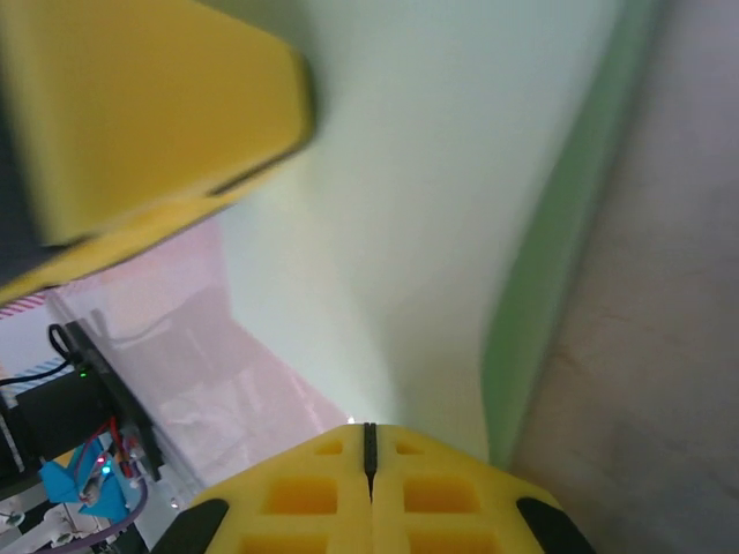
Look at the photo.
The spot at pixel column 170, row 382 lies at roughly 9.5 inches from the camera.
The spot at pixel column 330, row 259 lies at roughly 3.7 inches from the camera.
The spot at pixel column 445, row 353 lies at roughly 3.1 inches from the camera.
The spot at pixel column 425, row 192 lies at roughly 2.7 inches from the camera.
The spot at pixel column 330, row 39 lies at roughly 2.8 inches from the camera.
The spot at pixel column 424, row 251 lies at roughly 2.9 inches from the camera.
